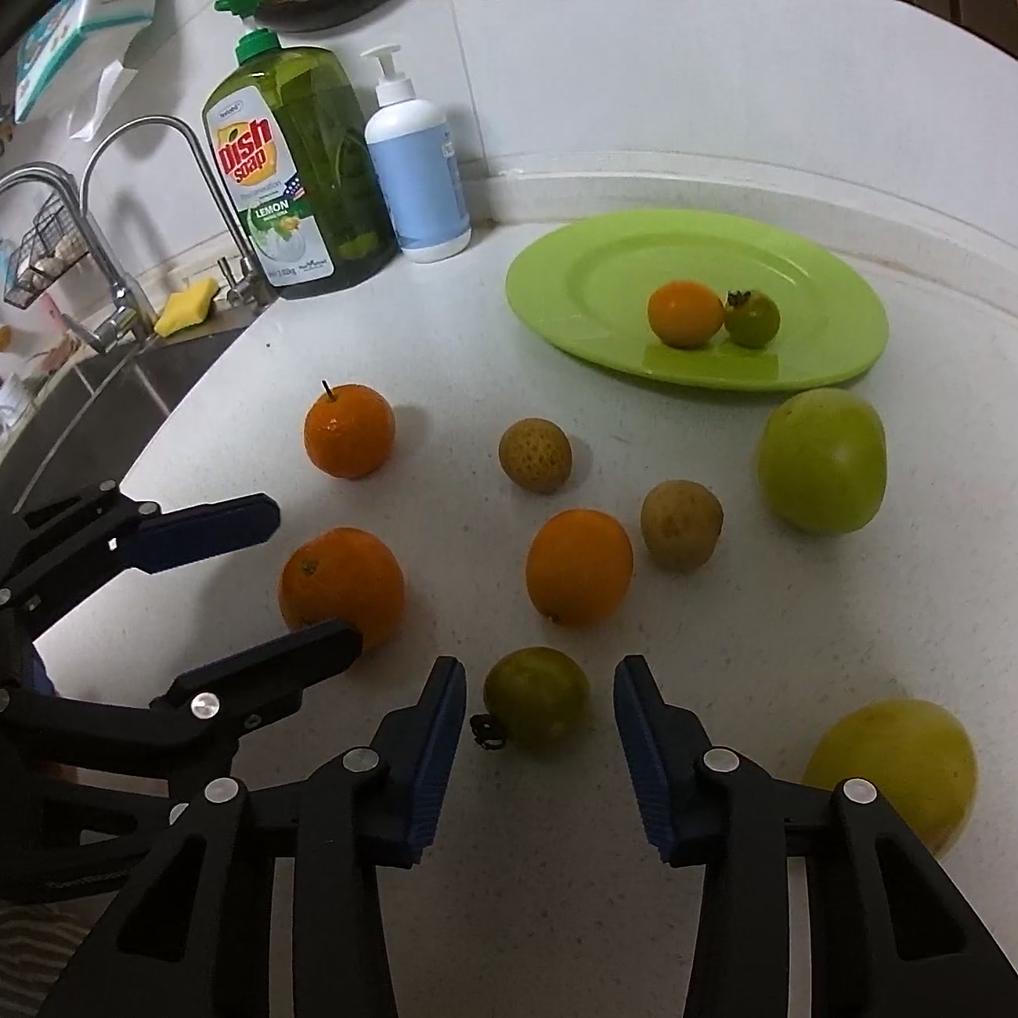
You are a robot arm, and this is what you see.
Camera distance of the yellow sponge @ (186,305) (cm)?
Around 40.4 cm
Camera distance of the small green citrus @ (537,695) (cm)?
Around 11.6 cm
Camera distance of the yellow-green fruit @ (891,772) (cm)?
Around 7.3 cm
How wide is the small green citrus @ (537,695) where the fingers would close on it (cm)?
Around 2.6 cm
